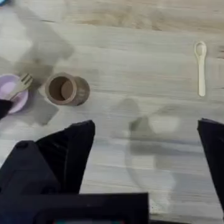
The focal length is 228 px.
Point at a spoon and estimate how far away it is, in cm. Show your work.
Pixel: (201, 67)
Edge pixels: (200, 41), (200, 96)
Apparent span = 96 - 41 = 55 px
Actual span ≈ 11.2 cm
Depth = focal length × actual span / apparent span = 228 × 11.2 / 55 = 46.4 cm
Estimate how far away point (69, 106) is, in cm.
46.1
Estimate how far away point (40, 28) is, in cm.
46.6
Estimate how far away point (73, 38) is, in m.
0.47
